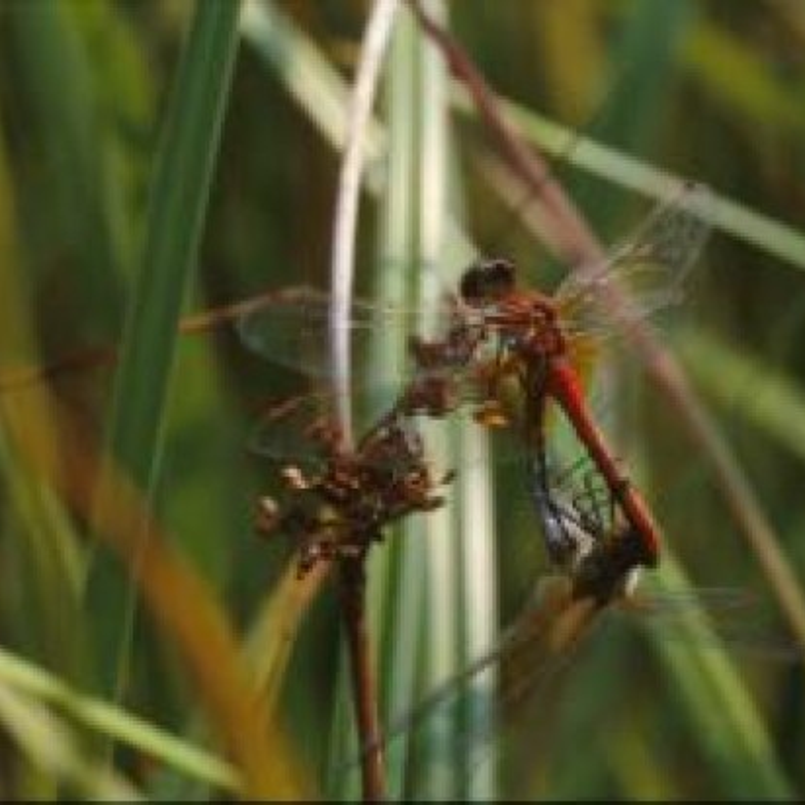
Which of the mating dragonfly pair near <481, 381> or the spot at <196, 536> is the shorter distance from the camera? The mating dragonfly pair near <481, 381>
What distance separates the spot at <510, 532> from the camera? 747 mm
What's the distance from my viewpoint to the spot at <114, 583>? 512 mm
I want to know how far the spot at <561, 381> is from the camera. 474 mm
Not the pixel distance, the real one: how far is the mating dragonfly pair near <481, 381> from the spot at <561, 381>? 10 mm
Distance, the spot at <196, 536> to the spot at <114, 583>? 163 mm
